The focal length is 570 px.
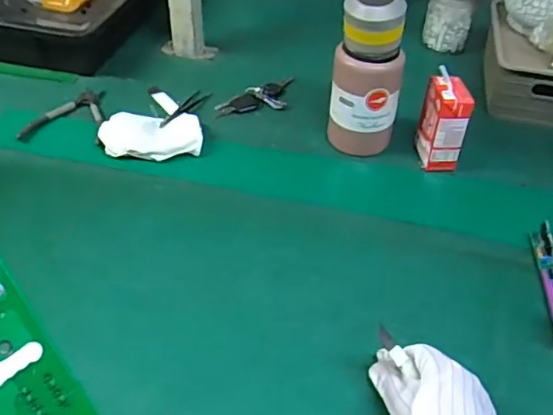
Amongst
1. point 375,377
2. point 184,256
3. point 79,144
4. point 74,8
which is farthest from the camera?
point 74,8

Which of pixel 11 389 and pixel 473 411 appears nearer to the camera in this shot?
pixel 11 389

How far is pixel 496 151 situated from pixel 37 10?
2.659 feet

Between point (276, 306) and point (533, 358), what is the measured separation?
255 mm

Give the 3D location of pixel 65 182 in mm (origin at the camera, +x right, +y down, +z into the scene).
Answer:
(-253, -30, 708)

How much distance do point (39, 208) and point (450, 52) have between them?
0.70m

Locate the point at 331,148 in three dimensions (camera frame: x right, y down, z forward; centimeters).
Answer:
(7.5, -8.0, 77.4)

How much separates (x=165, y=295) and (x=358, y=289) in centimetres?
19.8

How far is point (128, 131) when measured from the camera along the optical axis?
767mm

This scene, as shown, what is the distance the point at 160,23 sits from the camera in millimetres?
970

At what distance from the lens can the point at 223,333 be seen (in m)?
0.56

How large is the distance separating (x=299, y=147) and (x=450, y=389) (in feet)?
1.35

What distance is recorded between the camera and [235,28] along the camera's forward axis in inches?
40.82

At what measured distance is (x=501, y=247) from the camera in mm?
648

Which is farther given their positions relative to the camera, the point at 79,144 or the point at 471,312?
the point at 79,144

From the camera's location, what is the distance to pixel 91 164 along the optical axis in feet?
2.40

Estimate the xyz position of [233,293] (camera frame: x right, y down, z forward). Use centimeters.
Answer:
(-4.4, 9.0, 59.6)

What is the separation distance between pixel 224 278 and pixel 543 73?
52.0 centimetres

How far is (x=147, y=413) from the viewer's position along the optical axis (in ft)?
1.63

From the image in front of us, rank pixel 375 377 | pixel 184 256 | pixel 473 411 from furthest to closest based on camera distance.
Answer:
1. pixel 184 256
2. pixel 375 377
3. pixel 473 411

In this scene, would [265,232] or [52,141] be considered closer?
[265,232]

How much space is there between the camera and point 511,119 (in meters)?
0.81

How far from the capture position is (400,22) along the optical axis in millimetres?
664
